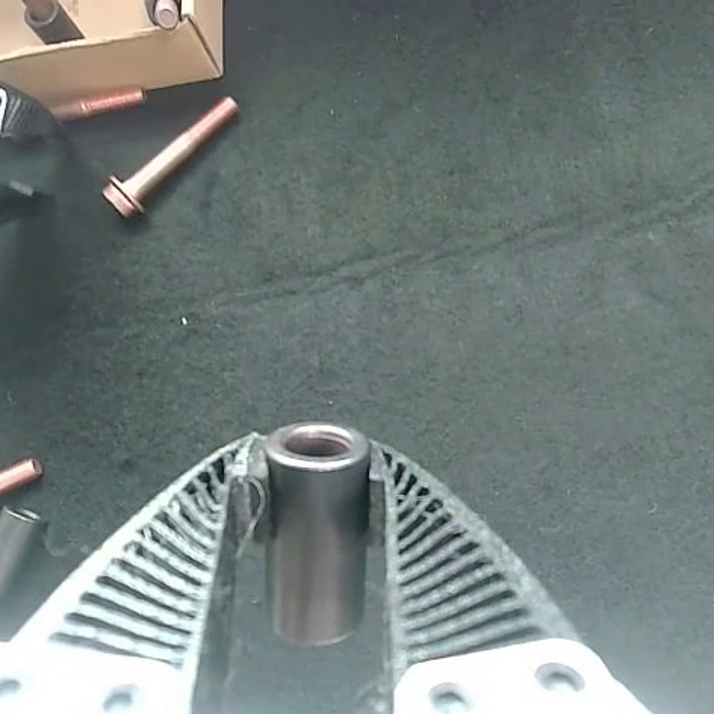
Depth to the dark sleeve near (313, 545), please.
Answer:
12.4 centimeters
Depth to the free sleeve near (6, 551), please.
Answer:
27.0 centimeters
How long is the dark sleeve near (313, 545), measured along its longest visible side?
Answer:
4.2 centimeters
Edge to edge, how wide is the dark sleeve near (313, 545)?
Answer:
1.8 centimeters
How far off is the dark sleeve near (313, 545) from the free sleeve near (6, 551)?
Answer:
19.8 centimeters
